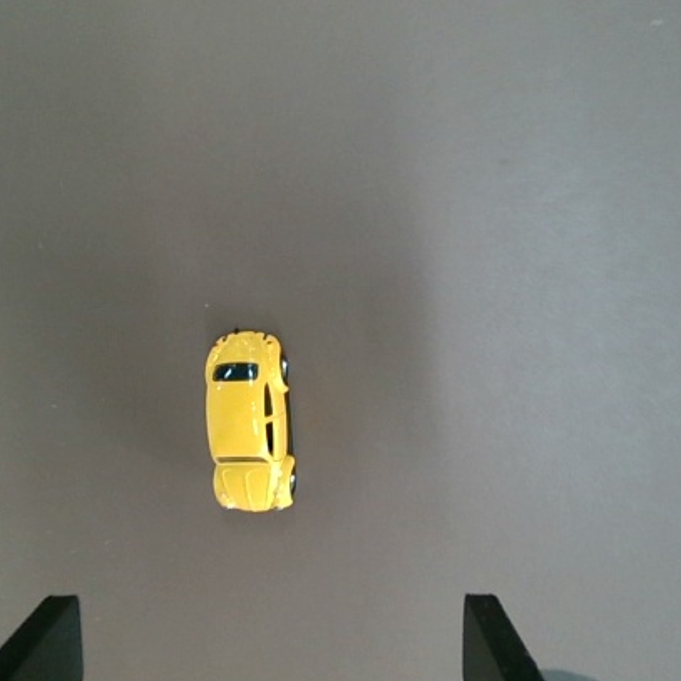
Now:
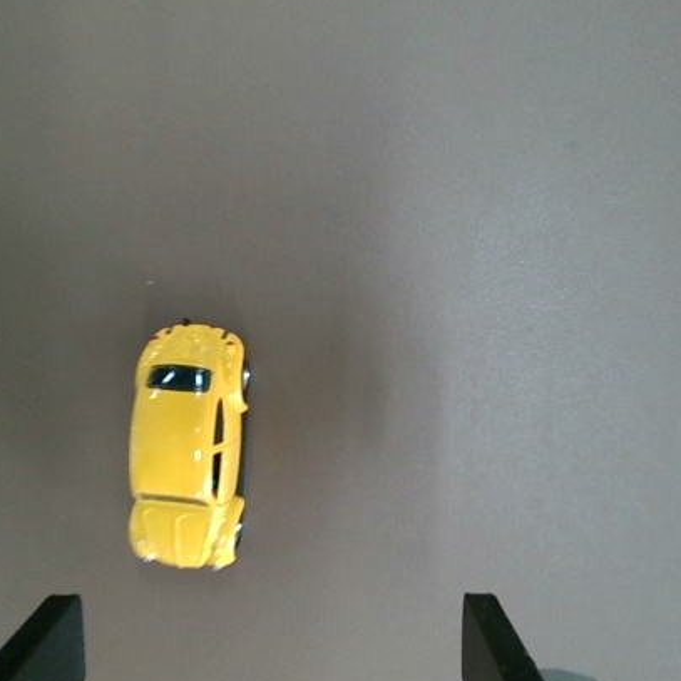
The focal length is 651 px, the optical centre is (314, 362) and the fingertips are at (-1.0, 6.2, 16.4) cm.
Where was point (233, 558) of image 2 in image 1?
[291, 501]
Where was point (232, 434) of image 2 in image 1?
[279, 409]
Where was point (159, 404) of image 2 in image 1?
[224, 392]
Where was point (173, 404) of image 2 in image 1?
[233, 391]
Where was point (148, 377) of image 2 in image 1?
[213, 374]
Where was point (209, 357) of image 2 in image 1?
[256, 354]
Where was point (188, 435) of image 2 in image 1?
[247, 413]
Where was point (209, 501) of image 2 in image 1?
[267, 458]
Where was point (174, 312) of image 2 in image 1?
[228, 322]
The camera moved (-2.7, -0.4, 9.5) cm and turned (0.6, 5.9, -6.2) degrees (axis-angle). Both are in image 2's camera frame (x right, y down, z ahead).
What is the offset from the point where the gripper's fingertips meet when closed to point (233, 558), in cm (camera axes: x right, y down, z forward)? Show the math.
In image 1: (291, 501)
Lens distortion: small
Corrected for the turn = (291, 501) rotated by (-0.6, -5.9, 6.2) degrees = (208, 503)
Shift in y = 503 - 558 = -55 px
Pixels from centre = 503 - 362 = 141 px
Depth = (focal length * move down - pixels from centre * move ahead) / shift = (651 * (-0.4) - 141 * 9.5) / (-55) = (-260.4 - 1339.5) / (-55) = -1599.9 / (-55) = 29.1 cm
Right of the camera = (x - centre x) * depth / focal length = (233 - 314) * 29.1 / 651 = -3.6 cm
Down from the camera = (y - centre y) * depth / focal length = (558 - 362) * 29.1 / 651 = 8.8 cm
From the fingertips = (right, down, depth) - fingertips = (-3.6, 8.8, 29.1) - (-1.0, 6.2, 16.4) = (-2.6, 2.6, 12.7) cm
If I closed now, would that point be between the fingertips? no
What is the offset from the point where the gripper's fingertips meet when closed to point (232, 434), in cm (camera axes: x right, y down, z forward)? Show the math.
In image 1: (279, 409)
Lens distortion: small
Corrected for the turn = (279, 409) rotated by (-0.6, -5.9, 6.2) degrees = (206, 409)
Shift in x = 206 - 232 = -26 px
Pixels from centre = 206 - 314 = -108 px
Depth = (focal length * move right - pixels from centre * move ahead) / shift = (651 * (-2.7) - (-108) * 9.5) / (-26) = (-1757.7 - (-1026)) / (-26) = -731.7 / (-26) = 28.1 cm
Right of the camera = (x - centre x) * depth / focal length = (232 - 314) * 28.1 / 651 = -3.5 cm
Down from the camera = (y - centre y) * depth / focal length = (434 - 362) * 28.1 / 651 = 3.1 cm
From the fingertips = (right, down, depth) - fingertips = (-3.5, 3.1, 28.1) - (-1.0, 6.2, 16.4) = (-2.5, -3.1, 11.7) cm
If I closed now, would that point be between the fingertips? no
